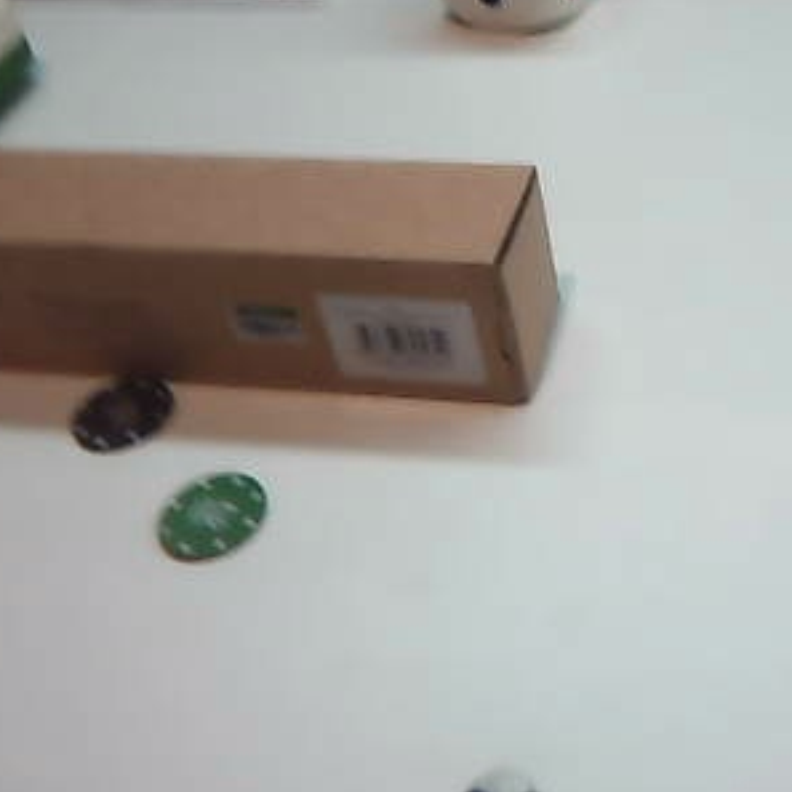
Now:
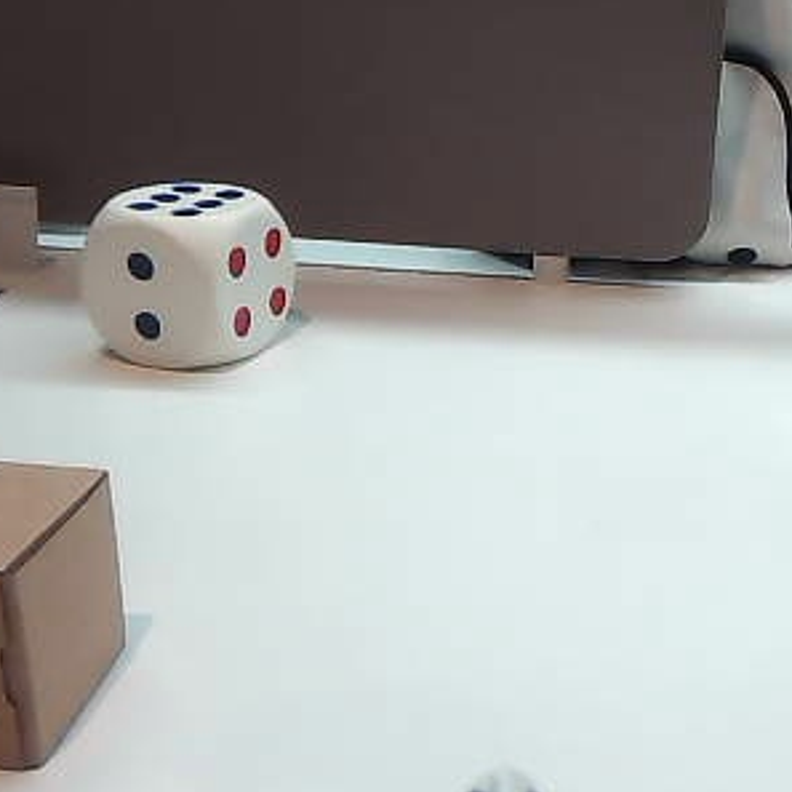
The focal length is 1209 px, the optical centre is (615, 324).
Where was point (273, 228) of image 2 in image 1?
out of view
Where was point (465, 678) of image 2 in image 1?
out of view
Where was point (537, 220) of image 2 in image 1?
out of view
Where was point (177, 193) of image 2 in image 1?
out of view
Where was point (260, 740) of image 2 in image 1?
[688, 376]
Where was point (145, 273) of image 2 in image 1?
out of view
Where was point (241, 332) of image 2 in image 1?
out of view
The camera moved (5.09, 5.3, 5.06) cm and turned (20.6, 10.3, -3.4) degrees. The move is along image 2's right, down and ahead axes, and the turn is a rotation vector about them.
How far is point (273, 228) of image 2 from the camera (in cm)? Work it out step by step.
Match in image 1: out of view, so can't triangulate
Depth by eye ≈ 65.9 cm
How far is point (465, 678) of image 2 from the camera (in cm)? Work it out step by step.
Match in image 1: out of view, so can't triangulate
Depth by eye ≈ 40.9 cm
